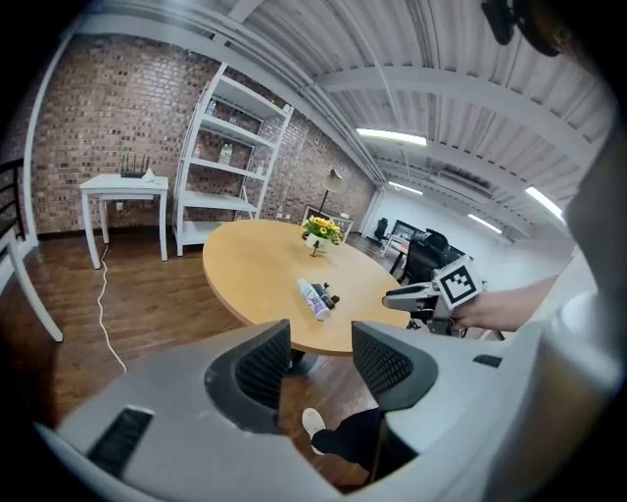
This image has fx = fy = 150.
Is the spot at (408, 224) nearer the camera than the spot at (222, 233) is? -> no
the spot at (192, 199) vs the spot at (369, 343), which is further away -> The spot at (192, 199) is the more distant one.
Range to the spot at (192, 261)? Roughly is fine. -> Looks like 1.4 m.
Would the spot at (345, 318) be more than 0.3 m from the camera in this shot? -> yes
